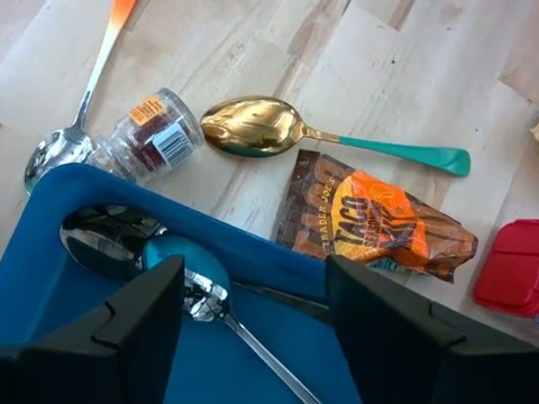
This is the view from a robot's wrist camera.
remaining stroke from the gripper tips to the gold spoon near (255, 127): 13.9 centimeters
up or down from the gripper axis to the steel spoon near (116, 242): down
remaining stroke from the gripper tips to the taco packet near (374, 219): 11.9 centimeters
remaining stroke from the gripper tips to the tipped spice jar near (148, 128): 10.2 centimeters
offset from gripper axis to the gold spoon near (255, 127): 0.8 centimeters right / 2.3 centimeters up
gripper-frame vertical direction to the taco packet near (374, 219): down
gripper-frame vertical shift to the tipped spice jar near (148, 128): 2.8 centimeters up
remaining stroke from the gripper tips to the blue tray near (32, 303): 6.9 centimeters
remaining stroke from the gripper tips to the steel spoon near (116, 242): 7.1 centimeters
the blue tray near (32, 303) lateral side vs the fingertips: left
